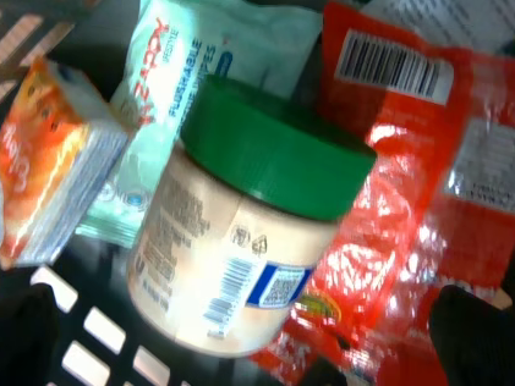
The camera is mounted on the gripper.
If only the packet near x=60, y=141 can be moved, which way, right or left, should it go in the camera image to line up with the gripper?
right
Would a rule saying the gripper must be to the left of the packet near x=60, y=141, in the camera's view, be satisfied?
no
